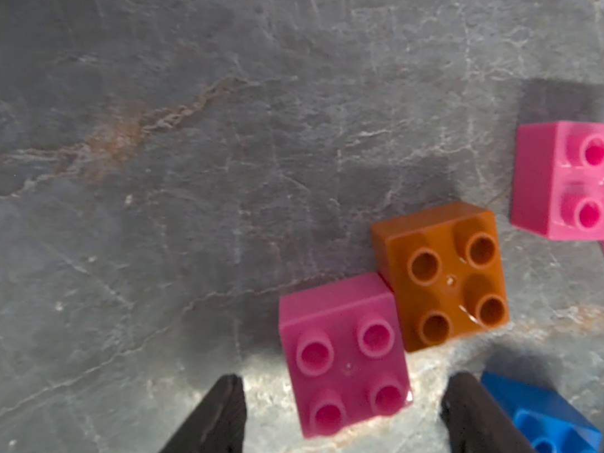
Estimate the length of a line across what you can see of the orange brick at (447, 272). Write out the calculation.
True size ≈ 3.0 cm
Edge pixels: (392, 288), (500, 258)
Size in the image = √((500 − 392)² + (288 − 258)²) = 112 px
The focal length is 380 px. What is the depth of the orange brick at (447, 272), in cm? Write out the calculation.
Distance from the camera = focal length × true size ÷ size in the image = 380 × 3.0 ÷ 112 = 10.2 cm
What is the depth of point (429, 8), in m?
0.116
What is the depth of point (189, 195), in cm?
11.0
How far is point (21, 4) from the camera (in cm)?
9.8
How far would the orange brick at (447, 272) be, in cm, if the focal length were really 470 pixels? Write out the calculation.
Distance from the camera = focal length × true size ÷ size in the image = 470 × 3.0 ÷ 112 = 12.6 cm
